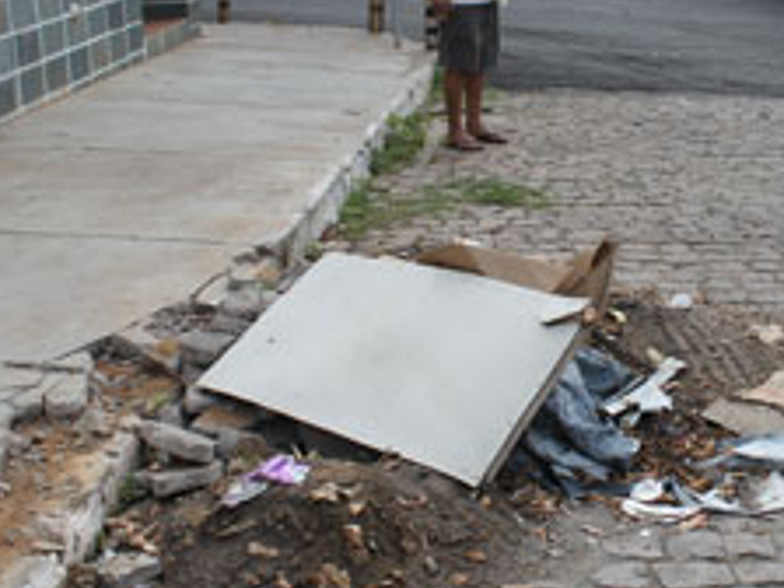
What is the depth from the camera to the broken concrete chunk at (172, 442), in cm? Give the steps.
Edge pixels: (137, 430), (216, 456)
True size parallel to the image plane ≈ 22.4 cm
Size in the image = sqrt((216 - 137)^2 + (456 - 430)^2) = 83 px
Focal length ≈ 1410 px
Depth = focal length * true size / size in the image = 1410 * 22.4 / 83 = 380.5 cm
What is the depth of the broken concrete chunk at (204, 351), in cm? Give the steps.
Edge pixels: (179, 341), (229, 347)
True size parallel to the image plane ≈ 15.3 cm
Size in the image = sqrt((229 - 179)^2 + (347 - 341)^2) = 50 px
Depth = focal length * true size / size in the image = 1410 * 15.3 / 50 = 431.5 cm
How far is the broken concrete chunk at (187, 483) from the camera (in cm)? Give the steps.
Edge pixels: (144, 487), (222, 472)
True size parallel to the image plane ≈ 20.7 cm
Size in the image = sqrt((222 - 144)^2 + (487 - 472)^2) = 79 px
Depth = focal length * true size / size in the image = 1410 * 20.7 / 79 = 369.5 cm
